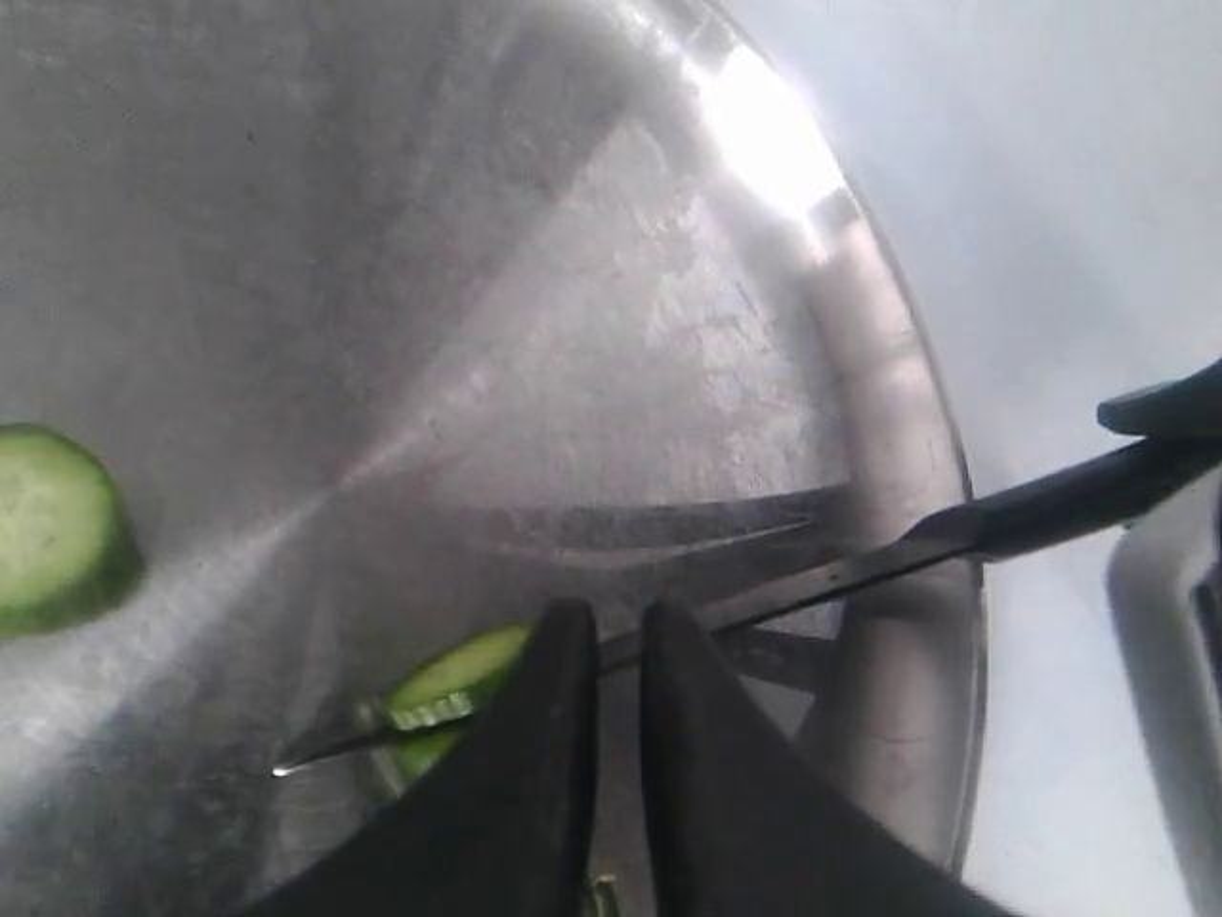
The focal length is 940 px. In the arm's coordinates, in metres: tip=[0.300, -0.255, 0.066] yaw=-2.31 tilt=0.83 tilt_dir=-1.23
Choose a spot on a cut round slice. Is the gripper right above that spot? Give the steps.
Cut round slice: pixel (69, 554)
Spot straight below the gripper: (498, 690)
Error right in the picture ≈ -0.064 m
Error up in the picture ≈ 0.014 m
Picture right, in the arm's axes = (cos(yaw), sin(yaw)) = (cos(-2.31), sin(-2.31)) = (-0.674, -0.739)
Picture up, in the arm's axes = (-sin(yaw), cos(yaw)) = (0.739, -0.674)
Move = error right × picture right + error up × picture up = -0.064 × (-0.674, -0.739) + 0.014 × (0.739, -0.674) = (0.053, 0.038) m
New position = tip + move = (0.300, -0.255) + (0.053, 0.038) = (0.353, -0.217) m
Length of the move = √(0.053² + 0.038²) = 0.065 m
Lined up (within 0.02 m)? 0.065 ≥ 0.02, so no
